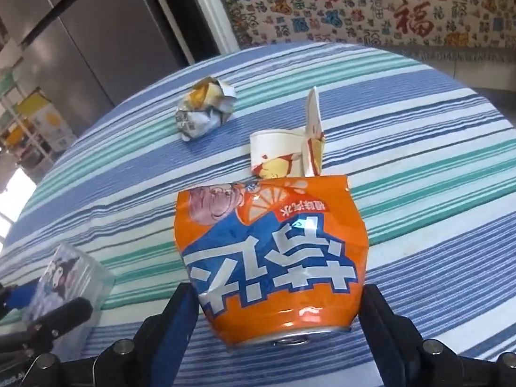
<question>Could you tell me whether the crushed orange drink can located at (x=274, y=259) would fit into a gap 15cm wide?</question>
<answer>Yep.</answer>
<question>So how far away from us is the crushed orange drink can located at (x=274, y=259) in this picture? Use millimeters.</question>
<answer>Estimated at 102mm.</answer>
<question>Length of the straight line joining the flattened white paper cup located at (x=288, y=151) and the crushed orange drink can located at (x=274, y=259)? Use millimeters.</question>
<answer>It comes to 143mm.</answer>
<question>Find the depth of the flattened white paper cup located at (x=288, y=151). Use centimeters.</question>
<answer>Depth: 22.9cm.</answer>
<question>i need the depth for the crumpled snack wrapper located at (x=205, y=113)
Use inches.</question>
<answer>The depth is 10.3in.</answer>
